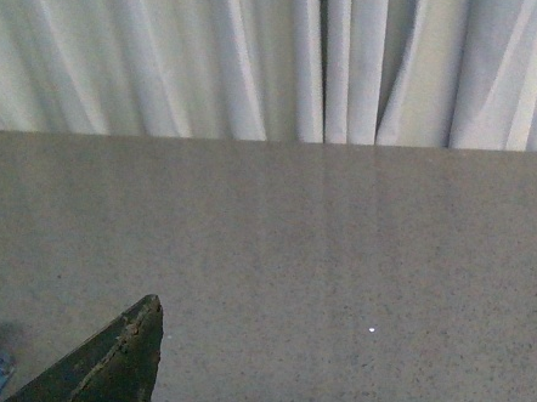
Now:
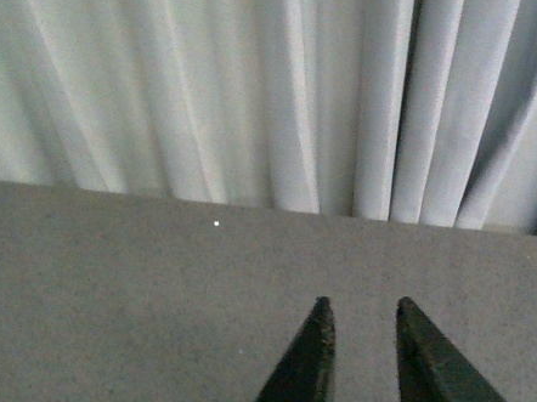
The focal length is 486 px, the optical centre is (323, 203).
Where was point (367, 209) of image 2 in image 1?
[304, 134]
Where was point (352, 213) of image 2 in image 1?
[296, 139]
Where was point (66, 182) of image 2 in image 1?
[60, 129]
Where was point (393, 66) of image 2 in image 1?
[307, 5]
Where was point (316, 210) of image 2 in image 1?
[263, 138]
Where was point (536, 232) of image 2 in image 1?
[445, 149]
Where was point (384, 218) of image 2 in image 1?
[318, 140]
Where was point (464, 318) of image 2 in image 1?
[369, 198]
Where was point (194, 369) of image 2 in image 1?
[153, 233]
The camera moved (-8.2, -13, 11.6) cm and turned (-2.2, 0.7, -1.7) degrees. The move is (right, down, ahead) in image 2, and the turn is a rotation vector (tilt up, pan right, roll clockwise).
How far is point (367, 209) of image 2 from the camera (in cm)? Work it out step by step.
Match in image 1: (304, 134)
Lens distortion: small
With the camera's turn undone = (304, 134) rotated by (2.2, -0.7, 1.7) degrees = (300, 114)
Shift in y = 114 - 209 = -95 px
Pixels from centre = 114 - 203 = -89 px
Depth = (focal length * move down - pixels from centre * move ahead) / shift = (486 * (-13) - (-89) * 11.6) / (-95) = (-6318 - (-1032.4)) / (-95) = -5285.6 / (-95) = 55.6 cm
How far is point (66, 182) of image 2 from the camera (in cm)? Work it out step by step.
Match in image 1: (60, 129)
Lens distortion: small
With the camera's turn undone = (60, 129) rotated by (2.2, -0.7, 1.7) degrees = (53, 101)
Shift in y = 101 - 182 = -81 px
Pixels from centre = 101 - 203 = -102 px
Depth = (focal length * move down - pixels from centre * move ahead) / shift = (486 * (-13) - (-102) * 11.6) / (-81) = (-6318 - (-1183.2)) / (-81) = -5134.8 / (-81) = 63.4 cm
